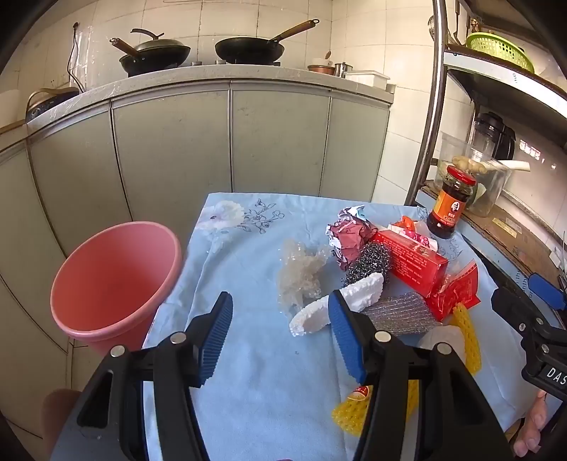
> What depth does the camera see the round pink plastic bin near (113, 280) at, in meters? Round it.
0.32 m
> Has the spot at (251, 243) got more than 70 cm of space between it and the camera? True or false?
false
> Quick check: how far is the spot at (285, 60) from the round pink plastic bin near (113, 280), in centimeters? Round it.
140 cm
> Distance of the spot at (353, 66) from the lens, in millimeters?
921 mm
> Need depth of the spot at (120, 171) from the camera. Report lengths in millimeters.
547 mm
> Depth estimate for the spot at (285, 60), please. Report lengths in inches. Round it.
39 in
